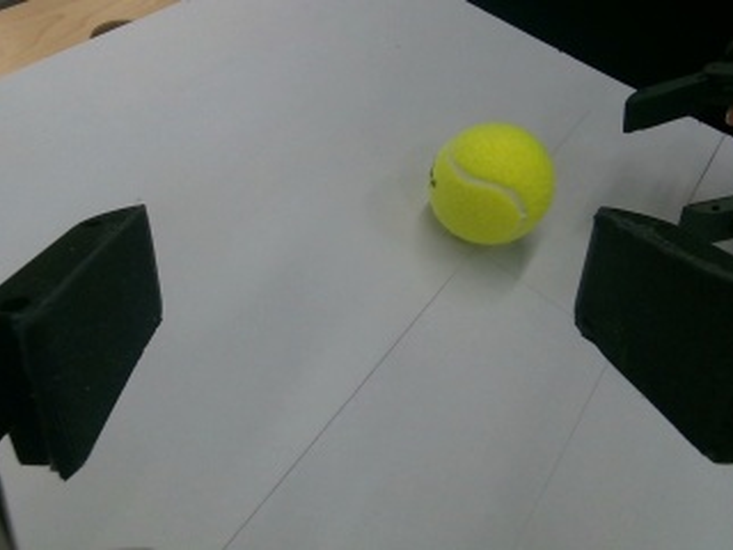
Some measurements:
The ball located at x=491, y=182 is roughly 6.3 centimeters across.
